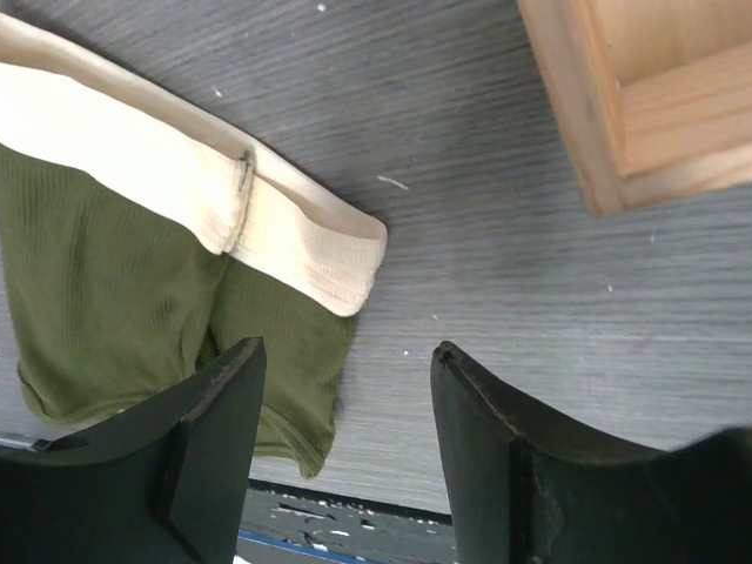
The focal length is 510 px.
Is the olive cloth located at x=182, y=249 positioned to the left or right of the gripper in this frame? Left
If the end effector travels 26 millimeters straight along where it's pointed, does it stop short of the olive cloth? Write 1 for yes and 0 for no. 1
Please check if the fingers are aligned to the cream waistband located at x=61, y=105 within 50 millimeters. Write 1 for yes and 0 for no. 0
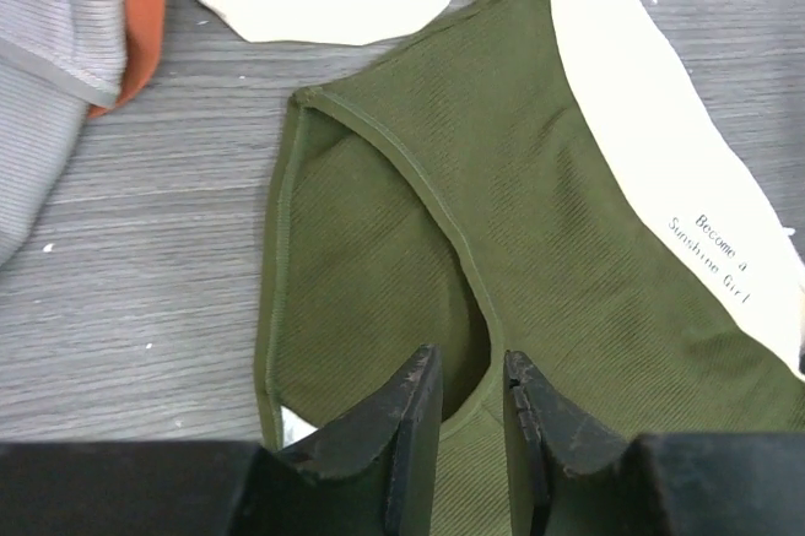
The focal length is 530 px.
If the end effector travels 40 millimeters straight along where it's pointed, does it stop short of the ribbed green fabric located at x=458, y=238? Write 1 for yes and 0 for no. 1
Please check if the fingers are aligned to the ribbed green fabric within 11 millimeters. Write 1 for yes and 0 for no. 0
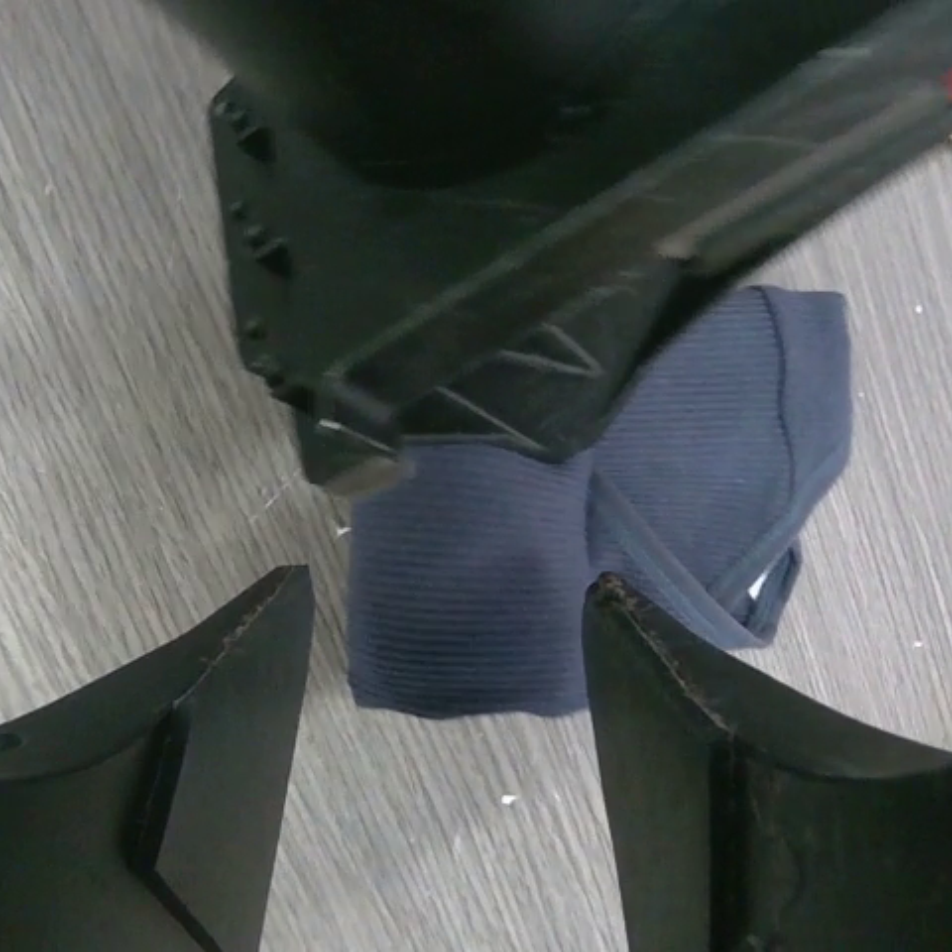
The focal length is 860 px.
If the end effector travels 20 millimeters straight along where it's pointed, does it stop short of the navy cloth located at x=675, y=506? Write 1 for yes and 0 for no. 1
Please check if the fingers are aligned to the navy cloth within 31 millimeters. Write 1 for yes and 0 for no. 0
